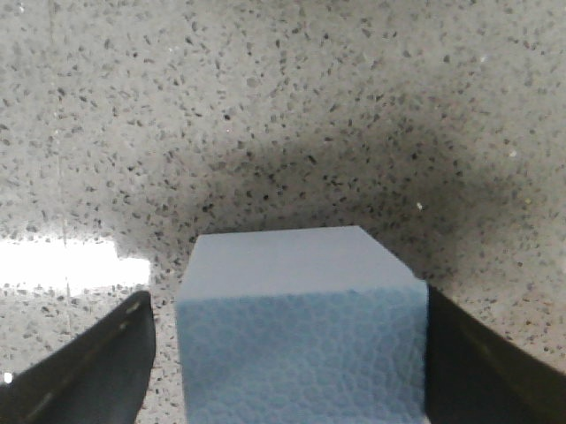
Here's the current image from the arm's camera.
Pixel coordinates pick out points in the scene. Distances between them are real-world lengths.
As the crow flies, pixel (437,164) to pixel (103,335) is 12.6 centimeters.
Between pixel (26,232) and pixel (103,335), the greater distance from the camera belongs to pixel (26,232).
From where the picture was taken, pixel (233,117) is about 15.2 centimeters away.
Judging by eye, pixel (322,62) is 15.2 centimeters from the camera.
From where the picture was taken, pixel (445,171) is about 16.3 centimeters away.
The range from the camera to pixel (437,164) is 16.2 centimeters.
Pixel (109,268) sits 15.6 centimeters from the camera.
